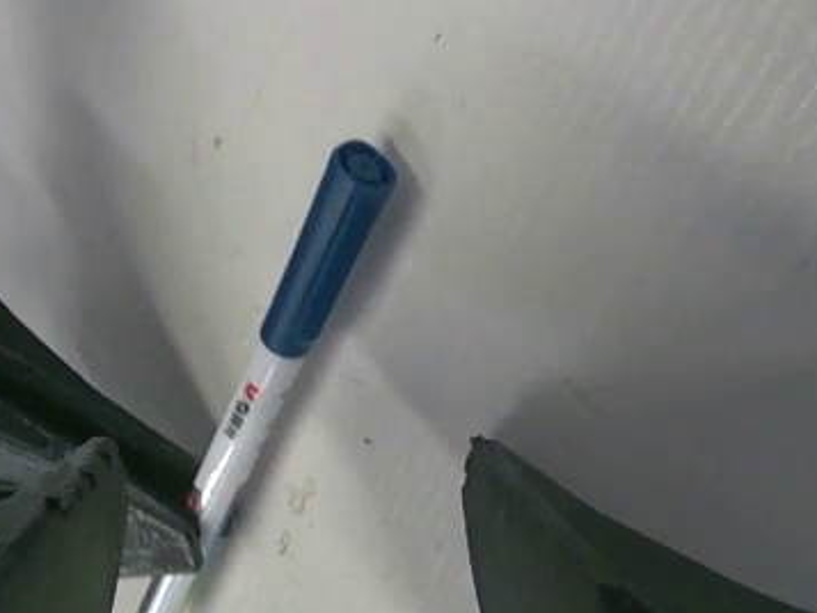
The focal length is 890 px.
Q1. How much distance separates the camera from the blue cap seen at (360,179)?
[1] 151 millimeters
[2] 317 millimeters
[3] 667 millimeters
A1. 1

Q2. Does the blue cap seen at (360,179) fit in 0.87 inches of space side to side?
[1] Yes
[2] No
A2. 1

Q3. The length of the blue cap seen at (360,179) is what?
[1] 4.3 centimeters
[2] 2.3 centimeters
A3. 1

